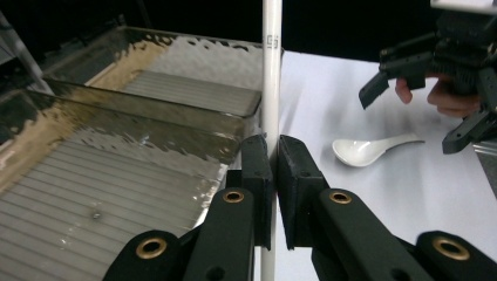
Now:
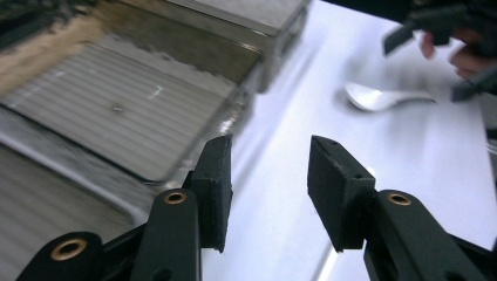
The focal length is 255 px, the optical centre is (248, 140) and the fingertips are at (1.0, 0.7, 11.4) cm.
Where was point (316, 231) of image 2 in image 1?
out of view
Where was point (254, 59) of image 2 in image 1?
[236, 145]
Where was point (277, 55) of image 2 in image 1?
[255, 128]
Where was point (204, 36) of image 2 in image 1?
[178, 129]
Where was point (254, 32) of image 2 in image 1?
[226, 115]
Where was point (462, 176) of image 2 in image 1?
[474, 225]
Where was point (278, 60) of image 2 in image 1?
[258, 129]
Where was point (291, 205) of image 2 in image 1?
out of view
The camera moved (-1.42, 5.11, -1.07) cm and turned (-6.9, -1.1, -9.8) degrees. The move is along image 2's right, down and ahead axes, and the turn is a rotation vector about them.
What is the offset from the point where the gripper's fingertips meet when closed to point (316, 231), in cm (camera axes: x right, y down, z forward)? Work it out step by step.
Same point in image 1: out of view, so can't triangulate
Estimated depth ≈ 21.5 cm
Right of the camera = (x - centre x) * depth / focal length = (316 - 248) * 21.5 / 255 = 5.7 cm
Down from the camera = (y - centre y) * depth / focal length = (231 - 140) * 21.5 / 255 = 7.7 cm
From the fingertips = (right, down, depth) - fingertips = (5.7, 7.7, 21.5) - (1.0, 0.7, 11.4) = (4.7, 7.0, 10.1) cm
Between the fingers? no
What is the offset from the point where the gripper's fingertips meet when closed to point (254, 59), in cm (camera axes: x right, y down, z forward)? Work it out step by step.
Same point in image 1: (236, 145)
Lens distortion: small
Corrected for the turn = (236, 145) rotated by (6.9, 1.1, 9.8) degrees = (243, 113)
Parallax in y = 113 - 59 = 54 px
Pixels from centre = 113 - 140 = -27 px
Depth = (focal length * move down - pixels from centre * move ahead) / parallax = (255 * 5.11 - (-27) * (-1.07)) / 54 = (1303.05 - 28.89) / 54 = 1274.16 / 54 = 23.6 cm
Right of the camera = (x - centre x) * depth / focal length = (254 - 248) * 23.6 / 255 = 0.6 cm
Down from the camera = (y - centre y) * depth / focal length = (59 - 140) * 23.6 / 255 = -7.5 cm
From the fingertips = (right, down, depth) - fingertips = (0.6, -7.5, 23.6) - (1.0, 0.7, 11.4) = (-0.4, -8.2, 12.2) cm
Between the fingers? no
